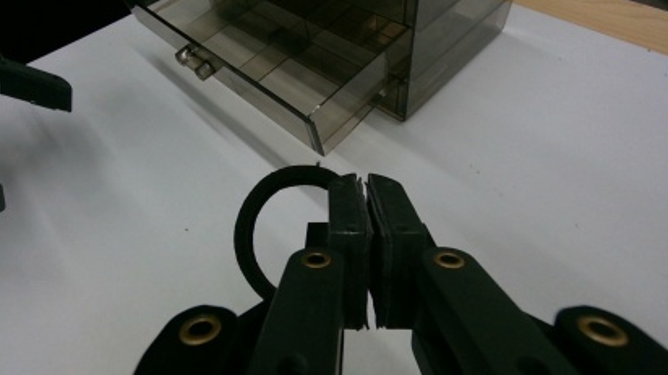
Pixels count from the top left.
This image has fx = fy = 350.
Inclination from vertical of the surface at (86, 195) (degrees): 90
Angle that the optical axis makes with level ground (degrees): 56
